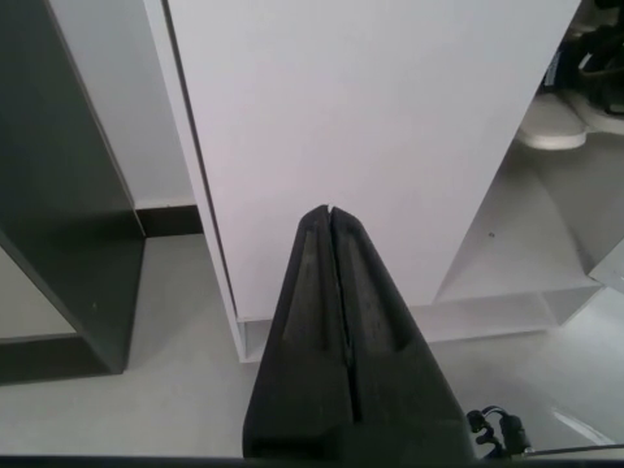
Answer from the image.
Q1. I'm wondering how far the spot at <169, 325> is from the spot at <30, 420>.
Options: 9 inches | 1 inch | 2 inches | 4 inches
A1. 9 inches

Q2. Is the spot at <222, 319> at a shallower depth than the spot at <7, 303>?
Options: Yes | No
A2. No

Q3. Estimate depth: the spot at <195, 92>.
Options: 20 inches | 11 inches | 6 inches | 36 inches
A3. 11 inches

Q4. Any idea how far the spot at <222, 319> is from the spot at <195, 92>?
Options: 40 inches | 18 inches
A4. 18 inches

